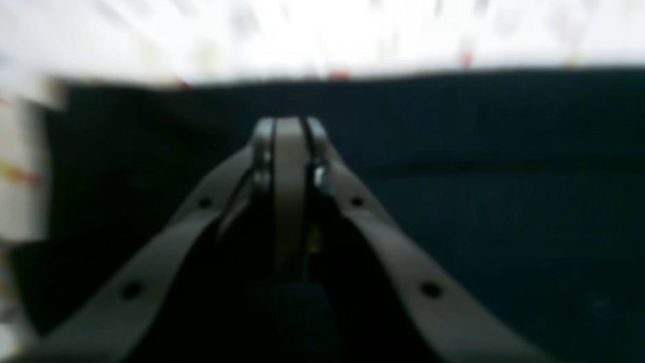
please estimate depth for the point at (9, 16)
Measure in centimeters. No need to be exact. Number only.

14

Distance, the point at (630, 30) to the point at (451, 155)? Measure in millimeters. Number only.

102

